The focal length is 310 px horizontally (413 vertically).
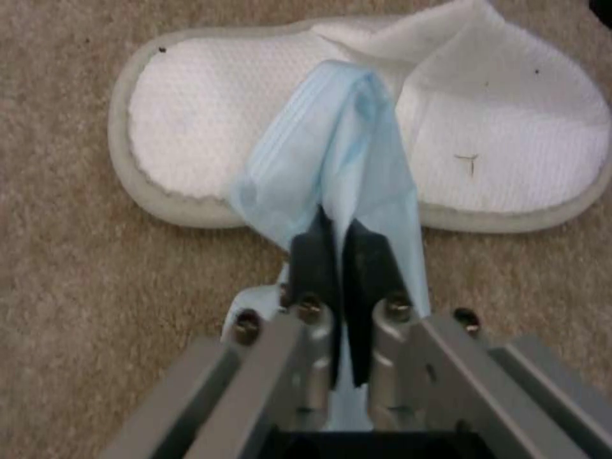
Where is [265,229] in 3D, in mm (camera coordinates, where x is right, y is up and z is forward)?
(-18, 0, 136)

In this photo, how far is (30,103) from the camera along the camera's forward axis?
0.146 meters

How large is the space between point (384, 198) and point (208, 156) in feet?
0.260

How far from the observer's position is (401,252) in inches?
5.59

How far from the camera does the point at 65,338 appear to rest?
0.119 meters

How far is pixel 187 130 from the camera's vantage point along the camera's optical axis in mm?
136

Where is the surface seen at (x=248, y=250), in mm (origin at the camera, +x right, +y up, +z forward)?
(-27, -7, 143)

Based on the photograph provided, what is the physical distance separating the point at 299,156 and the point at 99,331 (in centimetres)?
9.6

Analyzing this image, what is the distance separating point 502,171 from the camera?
0.161 m

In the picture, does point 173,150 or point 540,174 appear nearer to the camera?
point 173,150

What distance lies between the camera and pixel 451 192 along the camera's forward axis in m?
0.156

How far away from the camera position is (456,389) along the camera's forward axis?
0.227 feet

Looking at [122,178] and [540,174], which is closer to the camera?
[122,178]

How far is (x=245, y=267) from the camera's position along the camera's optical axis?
14.1cm

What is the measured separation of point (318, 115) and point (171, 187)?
6.6 cm

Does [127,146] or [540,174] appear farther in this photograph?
[540,174]

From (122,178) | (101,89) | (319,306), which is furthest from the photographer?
(101,89)

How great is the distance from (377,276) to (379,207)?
44 millimetres

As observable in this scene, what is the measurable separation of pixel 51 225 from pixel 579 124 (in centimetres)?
26.1

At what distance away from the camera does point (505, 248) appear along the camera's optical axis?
6.67 inches

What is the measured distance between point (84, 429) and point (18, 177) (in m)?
0.087

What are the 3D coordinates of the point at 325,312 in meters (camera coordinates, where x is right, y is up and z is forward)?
(0.006, -0.018, 0.091)

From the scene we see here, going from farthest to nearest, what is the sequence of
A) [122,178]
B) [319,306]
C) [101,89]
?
[101,89]
[122,178]
[319,306]
